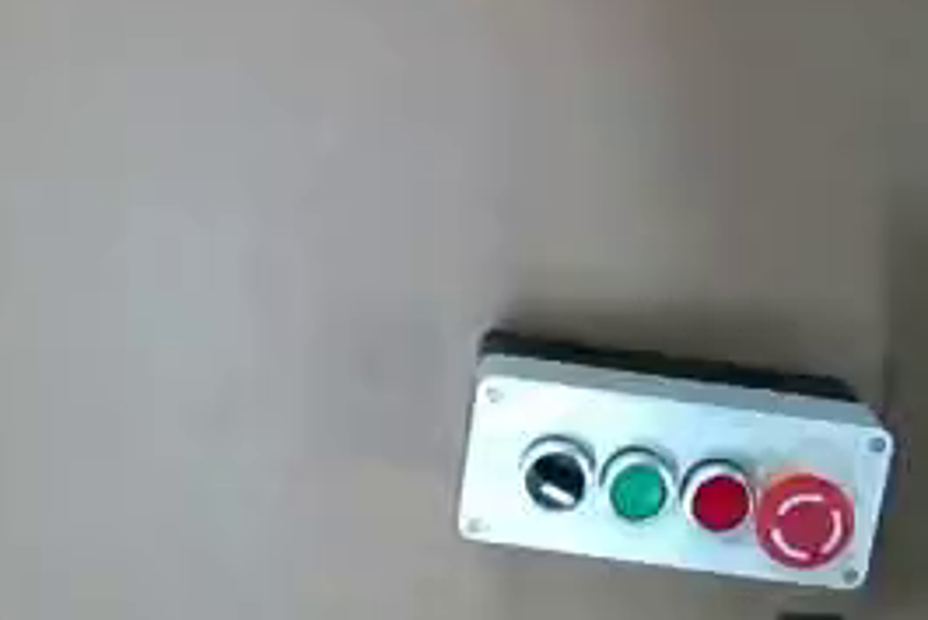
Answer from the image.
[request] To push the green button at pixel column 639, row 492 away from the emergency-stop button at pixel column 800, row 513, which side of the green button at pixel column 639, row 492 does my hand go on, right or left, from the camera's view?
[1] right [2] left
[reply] [1] right
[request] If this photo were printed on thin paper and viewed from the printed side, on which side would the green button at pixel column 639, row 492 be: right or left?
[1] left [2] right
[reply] [2] right
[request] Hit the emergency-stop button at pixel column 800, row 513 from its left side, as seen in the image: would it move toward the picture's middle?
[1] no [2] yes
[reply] [1] no
